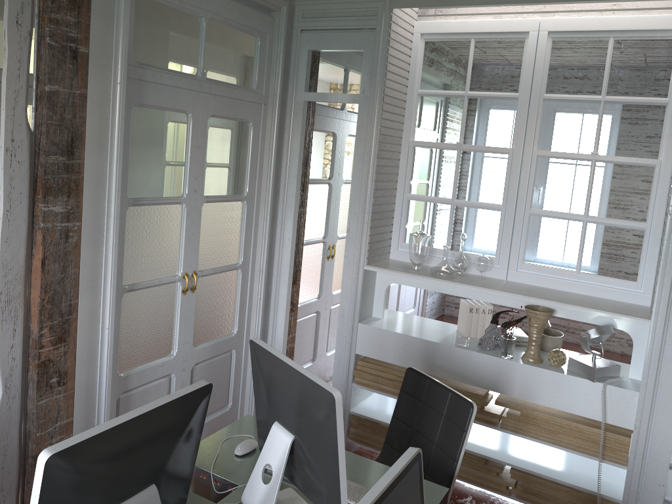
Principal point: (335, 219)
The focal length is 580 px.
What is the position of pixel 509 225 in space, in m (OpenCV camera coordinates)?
(0.99, 0.03, 3.30)

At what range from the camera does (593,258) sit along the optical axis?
312 cm

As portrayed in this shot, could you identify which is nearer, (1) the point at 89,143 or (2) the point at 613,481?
(1) the point at 89,143

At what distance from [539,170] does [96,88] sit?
2.30 metres

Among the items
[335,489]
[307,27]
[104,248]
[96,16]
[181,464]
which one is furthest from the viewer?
[307,27]

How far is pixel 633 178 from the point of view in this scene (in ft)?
9.88

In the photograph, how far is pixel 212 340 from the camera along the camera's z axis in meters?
3.36

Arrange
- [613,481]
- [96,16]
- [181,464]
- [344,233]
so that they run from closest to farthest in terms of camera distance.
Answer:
[181,464] < [96,16] < [613,481] < [344,233]

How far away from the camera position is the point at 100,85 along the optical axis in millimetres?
2399

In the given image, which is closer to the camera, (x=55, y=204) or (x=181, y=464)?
(x=181, y=464)

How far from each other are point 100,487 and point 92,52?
173 centimetres

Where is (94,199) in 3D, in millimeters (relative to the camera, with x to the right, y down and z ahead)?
(-1018, -86, 2447)

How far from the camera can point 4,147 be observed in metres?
2.13

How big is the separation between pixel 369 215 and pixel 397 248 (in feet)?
1.30

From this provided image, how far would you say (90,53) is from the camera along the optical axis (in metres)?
2.34

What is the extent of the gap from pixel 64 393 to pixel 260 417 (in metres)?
1.05

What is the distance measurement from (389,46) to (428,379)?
1827 millimetres

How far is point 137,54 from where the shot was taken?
8.59 ft

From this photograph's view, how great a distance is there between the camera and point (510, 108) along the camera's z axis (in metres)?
3.29

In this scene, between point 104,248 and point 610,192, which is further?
point 610,192

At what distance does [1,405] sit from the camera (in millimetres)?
2259

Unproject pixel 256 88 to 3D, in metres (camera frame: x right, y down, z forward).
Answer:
(-0.46, -0.76, 3.37)

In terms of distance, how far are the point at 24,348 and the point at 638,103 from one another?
3080 mm
